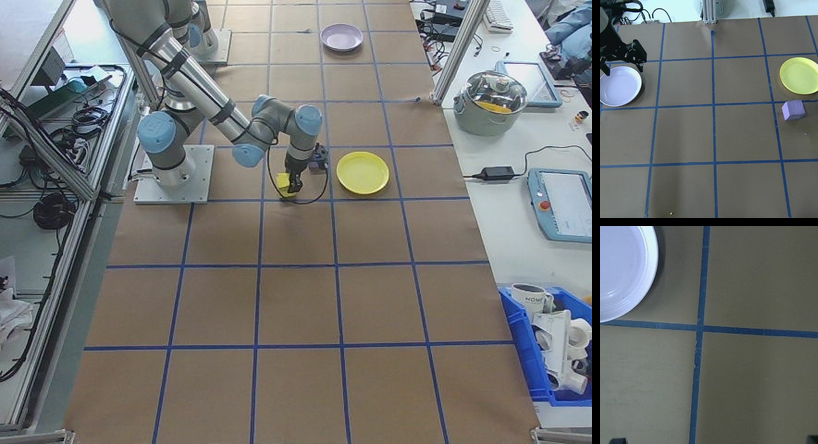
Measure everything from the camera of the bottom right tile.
Query: How far into the scene is the point at 757,280, counting from the camera? In cm, please. Digits only.
Result: 44.6
Query: What's the depth to the point at 747,226? In cm, please. Digits only.
Result: 43.6
Query: What's the camera depth reading for the point at 796,419? In cm, please. Digits only.
Result: 47.3
